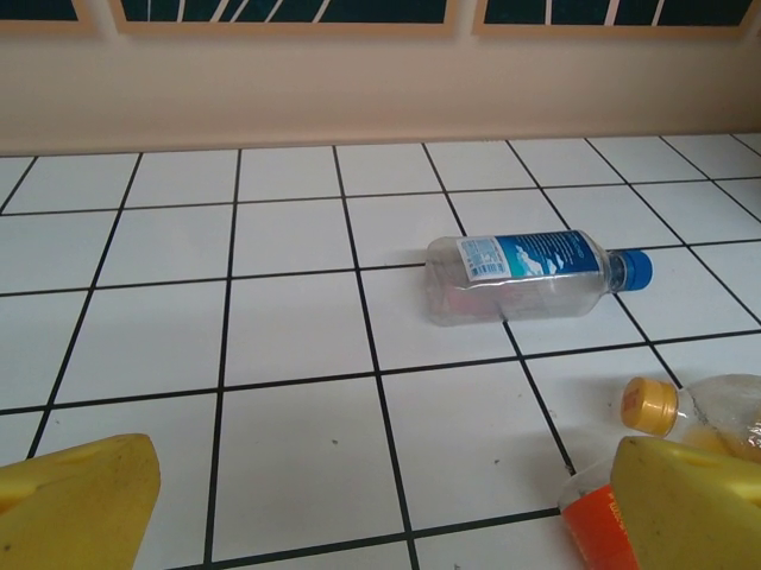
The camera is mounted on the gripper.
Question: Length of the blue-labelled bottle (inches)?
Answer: 6 inches or so.

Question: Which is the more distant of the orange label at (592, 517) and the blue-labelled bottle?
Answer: The blue-labelled bottle is deeper.

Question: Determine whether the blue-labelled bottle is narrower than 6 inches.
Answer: yes

